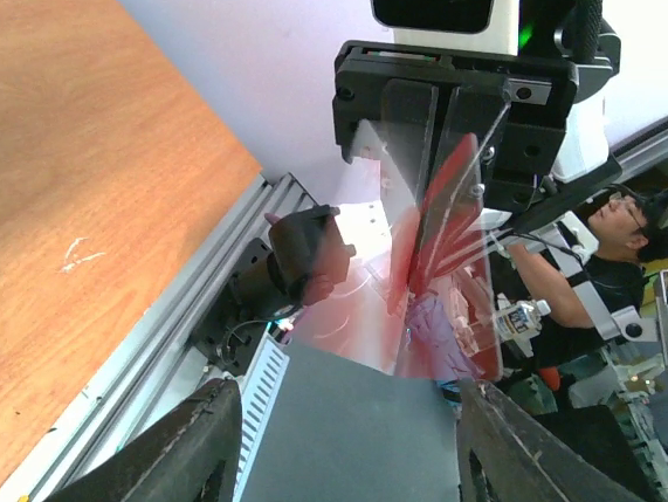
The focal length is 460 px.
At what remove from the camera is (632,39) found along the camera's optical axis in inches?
22.80

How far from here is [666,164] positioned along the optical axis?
0.655m

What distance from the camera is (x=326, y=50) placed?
26.36 inches

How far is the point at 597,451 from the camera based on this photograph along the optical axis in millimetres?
1241

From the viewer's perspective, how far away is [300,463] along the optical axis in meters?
0.487

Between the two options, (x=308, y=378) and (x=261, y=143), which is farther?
(x=261, y=143)

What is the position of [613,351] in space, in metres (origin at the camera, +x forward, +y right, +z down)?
(3.420, 2.130, 0.766)

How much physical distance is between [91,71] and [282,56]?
0.885 ft

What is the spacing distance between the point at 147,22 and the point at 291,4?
0.725 ft

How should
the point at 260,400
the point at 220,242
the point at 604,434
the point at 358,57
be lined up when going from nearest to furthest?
1. the point at 358,57
2. the point at 260,400
3. the point at 220,242
4. the point at 604,434

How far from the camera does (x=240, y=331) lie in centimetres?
49.4

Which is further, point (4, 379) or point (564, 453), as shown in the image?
point (4, 379)

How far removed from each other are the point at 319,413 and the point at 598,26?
1.548 ft

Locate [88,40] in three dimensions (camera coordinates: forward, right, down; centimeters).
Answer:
(54.5, -29.3, -25.2)

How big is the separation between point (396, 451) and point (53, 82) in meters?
0.611

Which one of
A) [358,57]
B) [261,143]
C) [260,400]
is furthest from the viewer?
[261,143]

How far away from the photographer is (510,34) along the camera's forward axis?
180 mm

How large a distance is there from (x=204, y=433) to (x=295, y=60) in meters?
0.683

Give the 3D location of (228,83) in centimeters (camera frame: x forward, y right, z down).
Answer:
(71.3, -16.4, -26.2)

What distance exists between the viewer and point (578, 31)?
9.42 inches

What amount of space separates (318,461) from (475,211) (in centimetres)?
43.9

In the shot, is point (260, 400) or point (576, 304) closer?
point (260, 400)

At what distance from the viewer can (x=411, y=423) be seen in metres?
0.711
